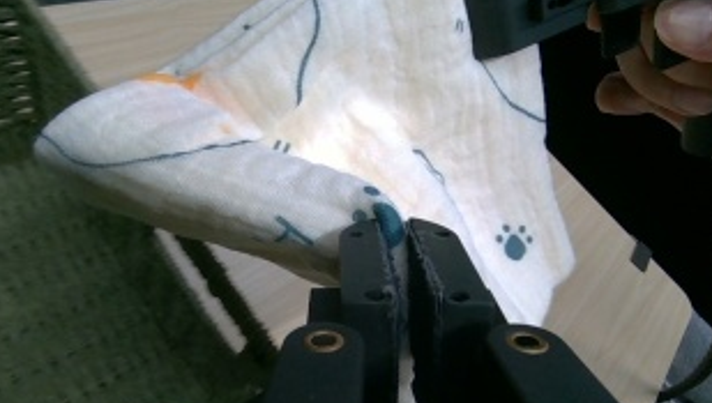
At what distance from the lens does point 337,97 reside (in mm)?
161

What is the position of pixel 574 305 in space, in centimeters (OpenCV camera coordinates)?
(21.6, 10.3, 49.1)

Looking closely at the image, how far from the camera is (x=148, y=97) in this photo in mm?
117

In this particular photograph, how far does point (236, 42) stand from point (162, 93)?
2.6cm

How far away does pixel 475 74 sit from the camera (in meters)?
0.175

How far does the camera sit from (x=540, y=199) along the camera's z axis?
0.643ft

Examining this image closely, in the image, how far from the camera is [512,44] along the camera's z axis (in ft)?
0.542

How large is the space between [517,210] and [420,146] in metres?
0.048

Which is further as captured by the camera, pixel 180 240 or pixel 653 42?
pixel 180 240

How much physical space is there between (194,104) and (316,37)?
0.148 ft

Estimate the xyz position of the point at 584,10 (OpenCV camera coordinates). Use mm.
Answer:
(75, -62, 168)

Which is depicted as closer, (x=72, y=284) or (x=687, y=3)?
(x=687, y=3)

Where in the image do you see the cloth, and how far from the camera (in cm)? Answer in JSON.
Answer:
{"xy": [369, 116], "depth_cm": 16.7}

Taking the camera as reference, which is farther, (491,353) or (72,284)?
(72,284)

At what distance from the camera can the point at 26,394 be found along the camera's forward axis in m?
0.258

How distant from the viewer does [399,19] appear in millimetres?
164

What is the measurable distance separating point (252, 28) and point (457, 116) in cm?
7.7

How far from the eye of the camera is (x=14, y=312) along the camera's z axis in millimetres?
278
